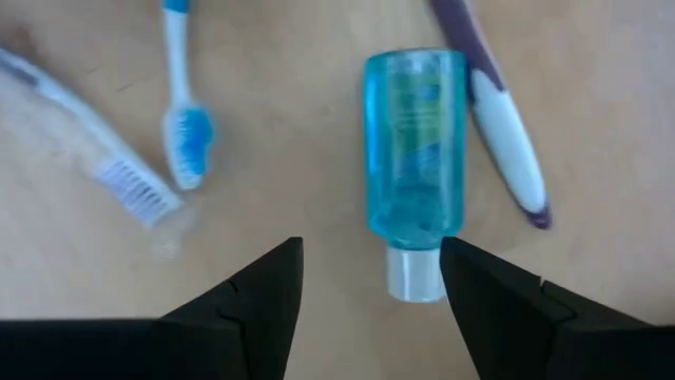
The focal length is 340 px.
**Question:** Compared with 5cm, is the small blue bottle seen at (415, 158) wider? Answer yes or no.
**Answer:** no

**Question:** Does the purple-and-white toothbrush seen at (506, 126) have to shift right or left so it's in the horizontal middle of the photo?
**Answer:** left

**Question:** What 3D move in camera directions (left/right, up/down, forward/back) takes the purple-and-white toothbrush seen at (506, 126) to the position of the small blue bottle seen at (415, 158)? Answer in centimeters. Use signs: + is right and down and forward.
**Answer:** [-3.7, +1.4, -1.1]

